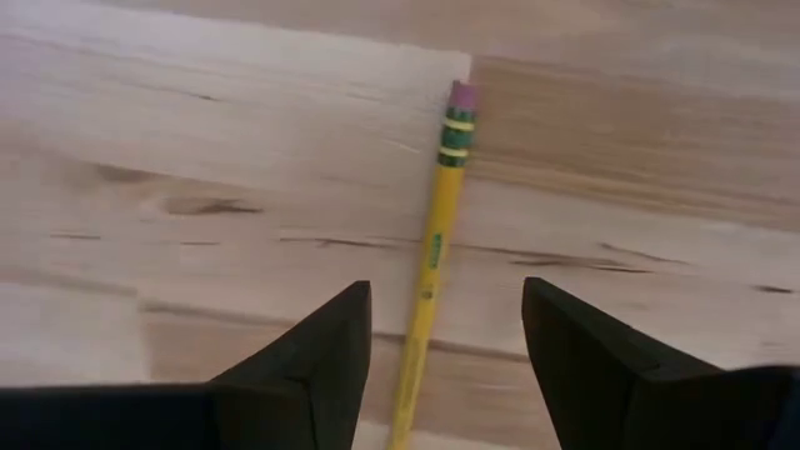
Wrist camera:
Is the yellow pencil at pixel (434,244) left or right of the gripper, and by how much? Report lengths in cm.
Left by 0.3 centimetres.
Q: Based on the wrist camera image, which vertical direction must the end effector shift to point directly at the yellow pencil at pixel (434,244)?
Up.
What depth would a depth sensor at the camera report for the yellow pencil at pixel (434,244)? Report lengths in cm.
~11.4 centimetres.
